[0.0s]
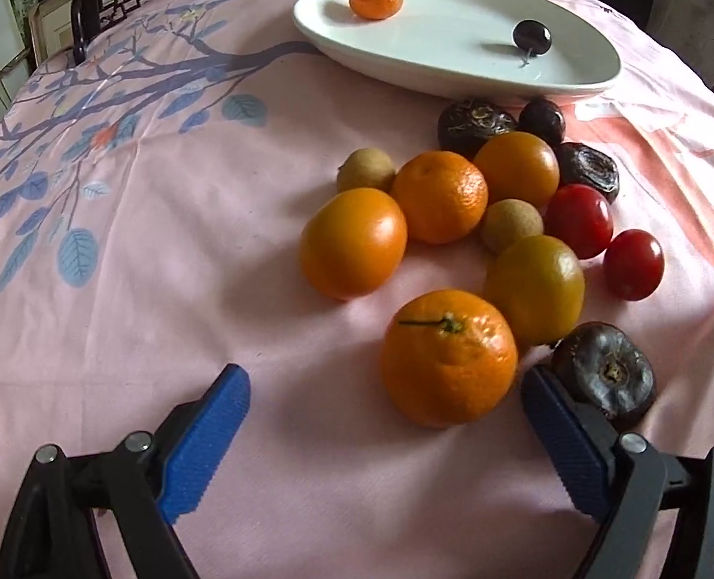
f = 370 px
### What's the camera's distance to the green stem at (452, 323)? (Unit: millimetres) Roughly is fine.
I'd estimate 92mm.

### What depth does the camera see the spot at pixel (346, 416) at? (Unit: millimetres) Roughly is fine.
It's 113mm away.

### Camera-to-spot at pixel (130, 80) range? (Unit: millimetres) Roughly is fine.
About 241mm.

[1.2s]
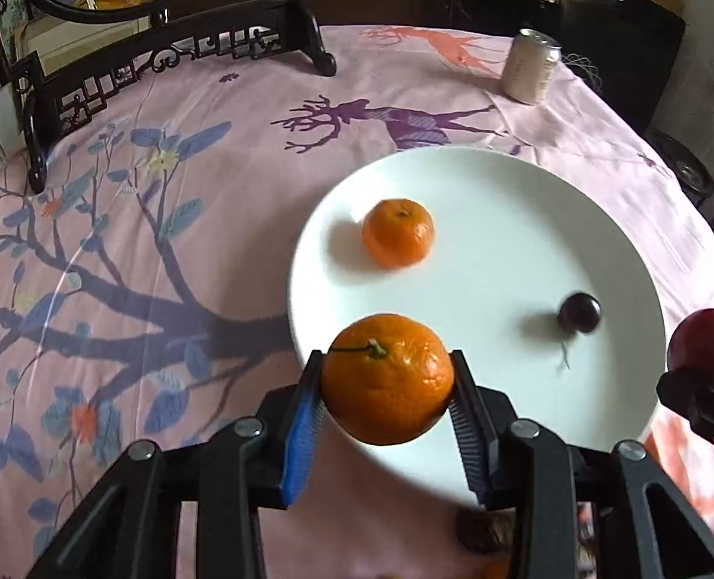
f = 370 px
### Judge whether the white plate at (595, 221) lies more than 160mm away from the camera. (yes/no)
Yes

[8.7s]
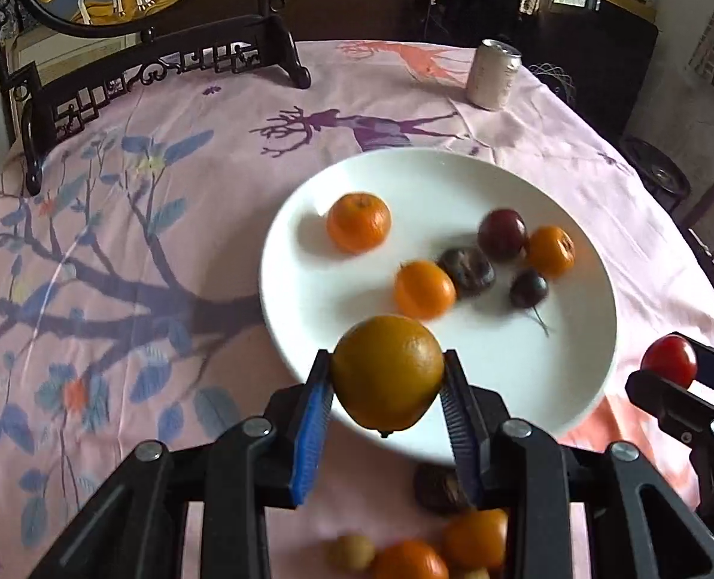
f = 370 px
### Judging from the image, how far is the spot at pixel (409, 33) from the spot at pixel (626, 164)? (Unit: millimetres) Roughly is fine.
Just about 875mm.

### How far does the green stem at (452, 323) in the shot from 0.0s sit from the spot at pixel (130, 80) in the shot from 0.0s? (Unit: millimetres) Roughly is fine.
It comes to 332mm.

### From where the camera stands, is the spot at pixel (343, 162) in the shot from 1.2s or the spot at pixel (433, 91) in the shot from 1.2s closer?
The spot at pixel (343, 162) in the shot from 1.2s is the nearer one.

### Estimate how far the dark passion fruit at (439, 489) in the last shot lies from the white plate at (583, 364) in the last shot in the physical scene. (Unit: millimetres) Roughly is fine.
They're about 131mm apart.

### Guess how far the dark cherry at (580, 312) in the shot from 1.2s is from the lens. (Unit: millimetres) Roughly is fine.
Maybe 203mm.

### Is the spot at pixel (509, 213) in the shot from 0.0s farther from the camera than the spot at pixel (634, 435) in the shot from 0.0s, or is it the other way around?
The spot at pixel (509, 213) in the shot from 0.0s, by depth.

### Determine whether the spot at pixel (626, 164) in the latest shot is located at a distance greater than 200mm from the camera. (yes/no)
Yes

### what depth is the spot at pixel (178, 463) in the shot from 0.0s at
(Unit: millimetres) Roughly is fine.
The spot at pixel (178, 463) in the shot from 0.0s sits about 70mm away.

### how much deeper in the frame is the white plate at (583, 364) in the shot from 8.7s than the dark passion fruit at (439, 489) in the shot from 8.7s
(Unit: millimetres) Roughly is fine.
Roughly 44mm.

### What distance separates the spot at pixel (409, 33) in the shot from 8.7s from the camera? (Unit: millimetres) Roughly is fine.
I'd estimate 942mm.

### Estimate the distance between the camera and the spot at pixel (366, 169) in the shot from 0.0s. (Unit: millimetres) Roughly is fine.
Around 141mm.

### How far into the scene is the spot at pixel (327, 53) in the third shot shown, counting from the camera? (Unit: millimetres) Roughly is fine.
That's 497mm.

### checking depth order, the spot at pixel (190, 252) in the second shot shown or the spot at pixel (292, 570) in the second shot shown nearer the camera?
That would be the spot at pixel (292, 570) in the second shot shown.

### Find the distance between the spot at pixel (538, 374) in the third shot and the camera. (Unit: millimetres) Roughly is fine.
Somewhere near 221mm.

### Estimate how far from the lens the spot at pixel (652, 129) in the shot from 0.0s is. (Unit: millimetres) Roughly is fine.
Roughly 186mm from the viewpoint.

